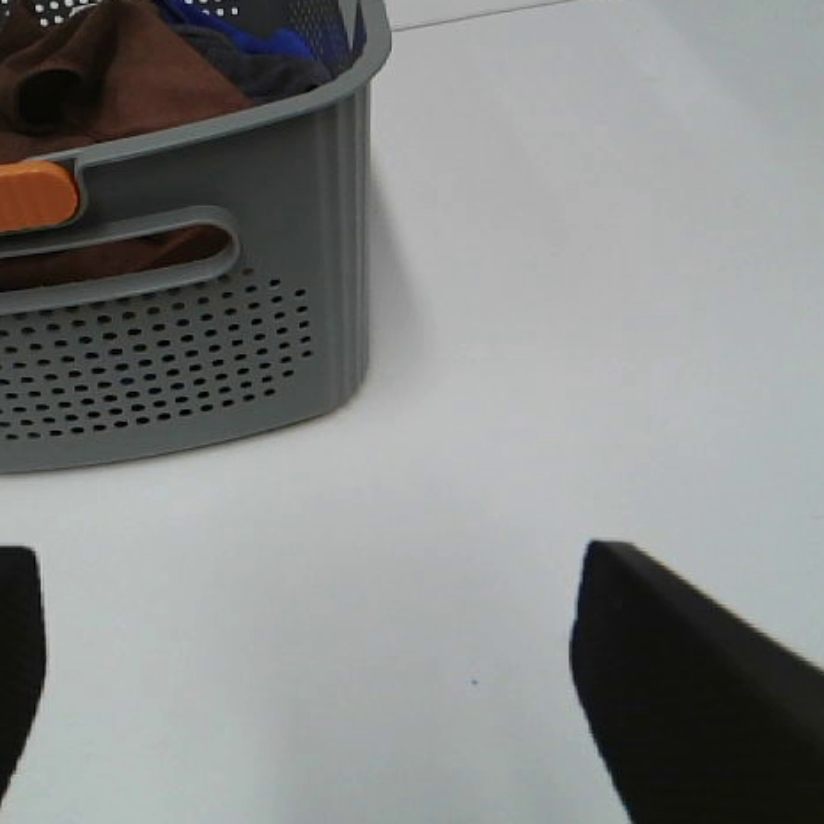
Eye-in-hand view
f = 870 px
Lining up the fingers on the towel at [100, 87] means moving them 0.10 m left and 0.05 m up.
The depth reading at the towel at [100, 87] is 0.45 m.
